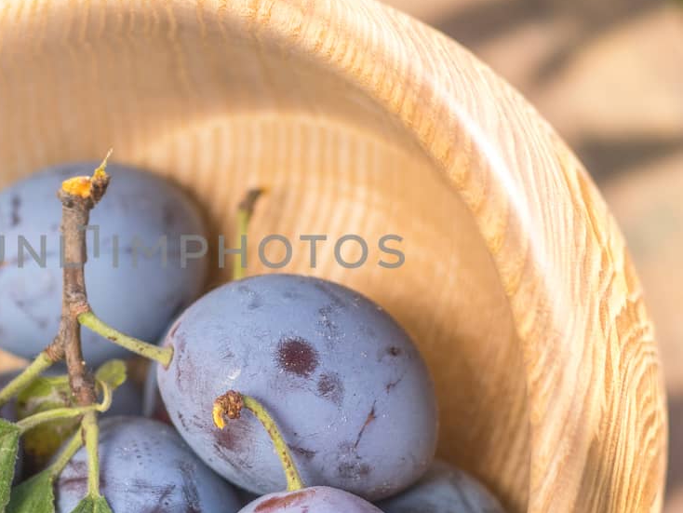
<question>What's the as-the-crow-flies distance from the brown twig at column 74, row 281 to the wooden bowl at column 329, row 174? A rough figure will do.</question>
<answer>2 inches or so.</answer>
<question>What depth does the camera see the brown twig at column 74, row 281 at? A rough figure will do.</question>
<answer>Depth: 12 inches.</answer>
<question>Tell me which of the wooden bowl at column 329, row 174 and the bowl rim at column 536, row 291 is more distant from the lens.</question>
<answer>Looks like the wooden bowl.</answer>
